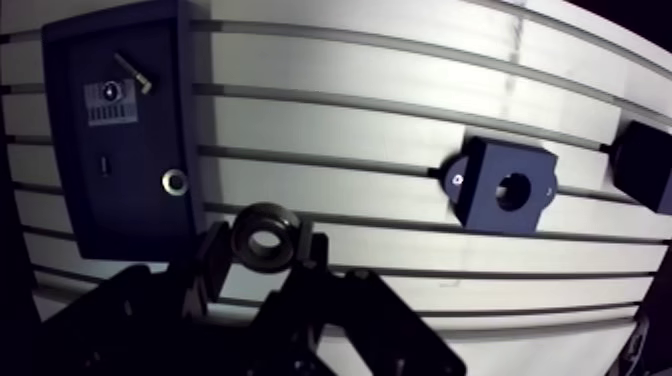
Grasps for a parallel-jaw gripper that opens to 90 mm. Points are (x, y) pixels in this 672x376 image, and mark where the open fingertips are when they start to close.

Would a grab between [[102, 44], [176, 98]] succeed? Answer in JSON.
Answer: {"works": false, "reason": "blocked"}

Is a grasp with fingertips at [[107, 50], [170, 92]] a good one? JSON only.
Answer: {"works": true}

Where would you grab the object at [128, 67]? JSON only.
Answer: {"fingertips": [[131, 86], [149, 61]]}

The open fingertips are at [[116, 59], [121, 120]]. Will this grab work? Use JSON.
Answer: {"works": false, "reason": "blocked"}

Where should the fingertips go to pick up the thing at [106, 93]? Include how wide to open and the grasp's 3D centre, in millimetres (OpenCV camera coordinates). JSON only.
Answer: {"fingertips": [[100, 88], [133, 95]], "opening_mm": 33, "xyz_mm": [-172, -85, 264]}

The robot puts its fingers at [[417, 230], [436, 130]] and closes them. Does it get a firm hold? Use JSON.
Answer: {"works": false, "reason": "misses"}

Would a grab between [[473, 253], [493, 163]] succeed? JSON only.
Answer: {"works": false, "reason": "finger_hits_object"}

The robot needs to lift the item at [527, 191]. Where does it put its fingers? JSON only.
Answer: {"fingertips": [[456, 224], [489, 128]]}

